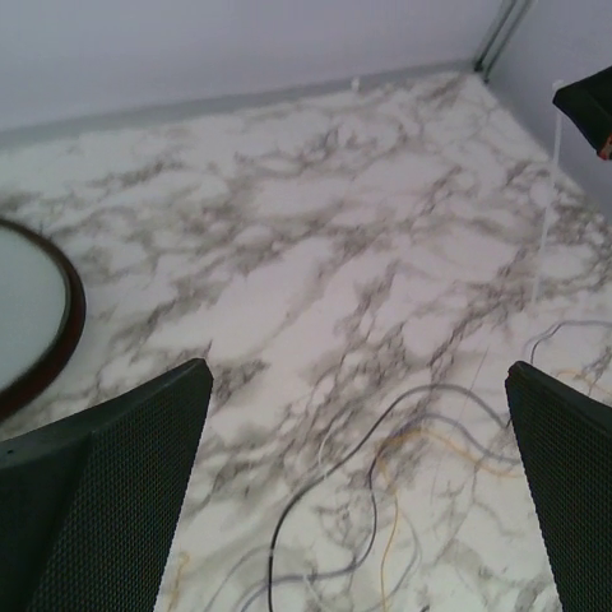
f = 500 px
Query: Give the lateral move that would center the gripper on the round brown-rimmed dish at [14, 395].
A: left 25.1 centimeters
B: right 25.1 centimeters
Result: A
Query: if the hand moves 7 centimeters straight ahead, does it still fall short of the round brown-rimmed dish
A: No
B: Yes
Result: B
